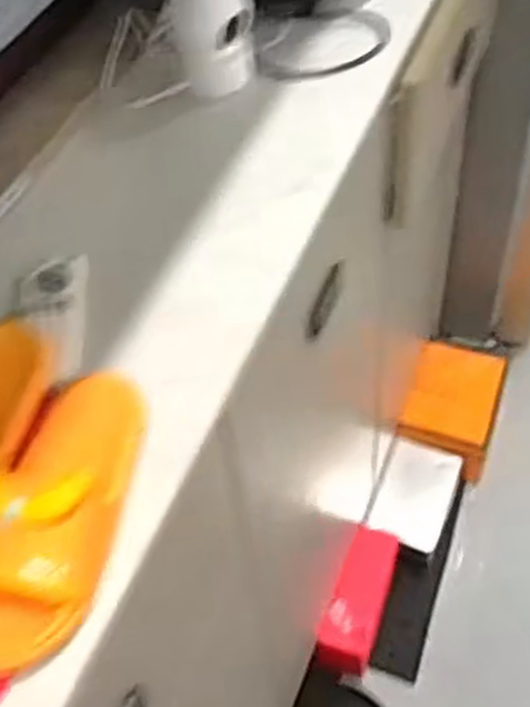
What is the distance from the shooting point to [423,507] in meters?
1.542

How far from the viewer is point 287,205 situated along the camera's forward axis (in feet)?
2.270

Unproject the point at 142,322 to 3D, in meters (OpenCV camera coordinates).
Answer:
(-0.094, -0.025, 0.650)

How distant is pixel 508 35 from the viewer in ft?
4.030

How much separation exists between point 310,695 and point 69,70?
101.0 centimetres

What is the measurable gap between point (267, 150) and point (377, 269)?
0.305m

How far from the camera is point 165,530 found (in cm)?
55.6

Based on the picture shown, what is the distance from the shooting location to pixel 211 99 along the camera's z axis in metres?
0.768

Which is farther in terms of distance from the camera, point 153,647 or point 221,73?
point 221,73

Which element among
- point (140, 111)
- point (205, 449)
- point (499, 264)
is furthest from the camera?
point (499, 264)

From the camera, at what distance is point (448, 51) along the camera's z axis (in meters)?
0.926

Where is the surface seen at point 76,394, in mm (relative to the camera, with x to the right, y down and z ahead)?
(-126, 26, 569)

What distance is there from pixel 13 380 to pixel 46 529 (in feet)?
0.402

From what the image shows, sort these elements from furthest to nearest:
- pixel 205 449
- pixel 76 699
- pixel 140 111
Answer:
pixel 140 111 → pixel 205 449 → pixel 76 699

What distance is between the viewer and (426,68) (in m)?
0.861

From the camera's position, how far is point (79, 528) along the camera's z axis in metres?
0.494

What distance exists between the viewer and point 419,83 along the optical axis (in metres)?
0.848

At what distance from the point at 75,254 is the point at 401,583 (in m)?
0.998

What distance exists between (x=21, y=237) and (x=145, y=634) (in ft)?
1.039

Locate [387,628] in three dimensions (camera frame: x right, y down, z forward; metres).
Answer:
(0.194, 0.440, 1.470)

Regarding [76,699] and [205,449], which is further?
[205,449]

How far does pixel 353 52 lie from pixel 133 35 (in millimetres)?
218
